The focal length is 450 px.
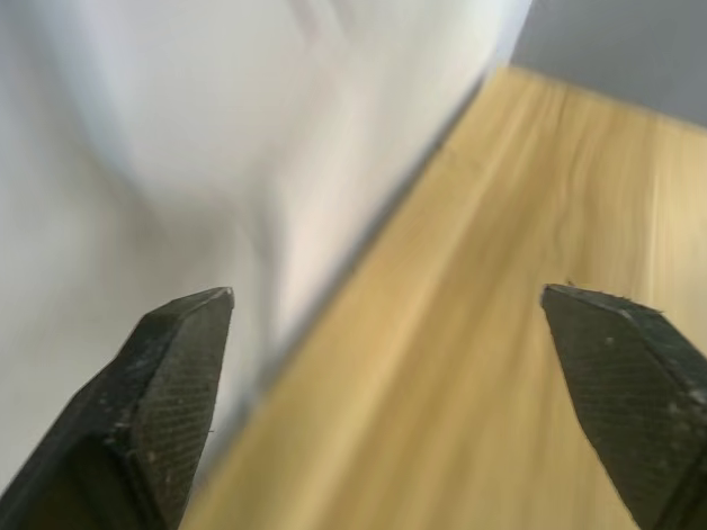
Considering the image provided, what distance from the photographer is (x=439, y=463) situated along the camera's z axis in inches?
8.90

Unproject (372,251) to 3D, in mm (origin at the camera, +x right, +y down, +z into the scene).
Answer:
(14, -10, 322)

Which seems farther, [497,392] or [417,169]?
[417,169]

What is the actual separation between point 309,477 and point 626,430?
176 mm

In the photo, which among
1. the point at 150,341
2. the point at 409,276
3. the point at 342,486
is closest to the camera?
the point at 150,341

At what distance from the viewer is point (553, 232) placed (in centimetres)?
35.0

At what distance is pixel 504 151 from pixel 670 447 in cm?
39.5

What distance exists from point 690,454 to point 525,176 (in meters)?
0.370

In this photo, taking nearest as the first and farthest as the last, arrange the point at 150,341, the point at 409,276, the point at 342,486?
1. the point at 150,341
2. the point at 342,486
3. the point at 409,276

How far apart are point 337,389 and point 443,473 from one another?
6.9 centimetres

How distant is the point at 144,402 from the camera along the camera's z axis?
0.061m

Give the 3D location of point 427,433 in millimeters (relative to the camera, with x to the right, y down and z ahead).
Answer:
(39, 89, 235)

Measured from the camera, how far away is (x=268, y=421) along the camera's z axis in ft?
0.766

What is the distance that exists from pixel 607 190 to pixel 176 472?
1.392ft

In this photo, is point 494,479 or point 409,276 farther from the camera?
point 409,276

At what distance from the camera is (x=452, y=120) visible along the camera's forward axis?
45.6 cm

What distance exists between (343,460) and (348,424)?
0.062 feet

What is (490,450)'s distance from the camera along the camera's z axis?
232mm

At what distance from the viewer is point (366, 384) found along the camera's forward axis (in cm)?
25.1

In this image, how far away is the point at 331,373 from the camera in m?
0.254

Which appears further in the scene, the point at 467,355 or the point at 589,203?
the point at 589,203

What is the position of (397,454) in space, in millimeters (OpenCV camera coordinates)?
(23, 97, 227)

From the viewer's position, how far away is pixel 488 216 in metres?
0.355
